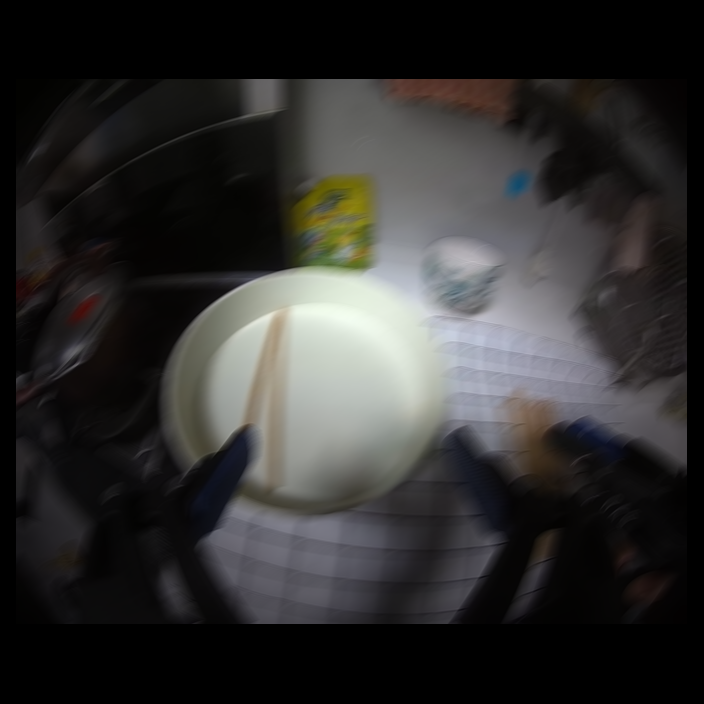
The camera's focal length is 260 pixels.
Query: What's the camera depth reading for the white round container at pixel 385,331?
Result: The camera depth at the white round container at pixel 385,331 is 34.2 cm.
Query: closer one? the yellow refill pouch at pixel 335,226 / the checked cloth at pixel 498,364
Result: Of the yellow refill pouch at pixel 335,226 and the checked cloth at pixel 498,364, the one in front from the camera's view is the checked cloth.
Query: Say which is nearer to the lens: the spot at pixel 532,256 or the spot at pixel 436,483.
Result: Measured from the camera, the closer of the spot at pixel 532,256 and the spot at pixel 436,483 is the spot at pixel 436,483.
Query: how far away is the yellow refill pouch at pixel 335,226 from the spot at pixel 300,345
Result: The distance from the spot at pixel 300,345 to the yellow refill pouch at pixel 335,226 is 23.1 cm.
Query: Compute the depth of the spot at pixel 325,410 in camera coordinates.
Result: The distance between the lens and the spot at pixel 325,410 is 27.5 cm.
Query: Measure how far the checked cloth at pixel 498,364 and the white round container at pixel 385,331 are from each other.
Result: Between the checked cloth at pixel 498,364 and the white round container at pixel 385,331, the distance is 18.6 cm.
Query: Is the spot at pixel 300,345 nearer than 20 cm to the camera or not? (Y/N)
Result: N.
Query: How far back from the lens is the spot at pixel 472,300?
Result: Measured from the camera, the spot at pixel 472,300 is 35.5 cm away.
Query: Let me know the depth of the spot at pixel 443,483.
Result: The distance from the camera to the spot at pixel 443,483 comes out to 25.0 cm.
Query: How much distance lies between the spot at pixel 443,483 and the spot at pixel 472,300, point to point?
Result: The 3D distance between the spot at pixel 443,483 and the spot at pixel 472,300 comes to 26.4 cm.
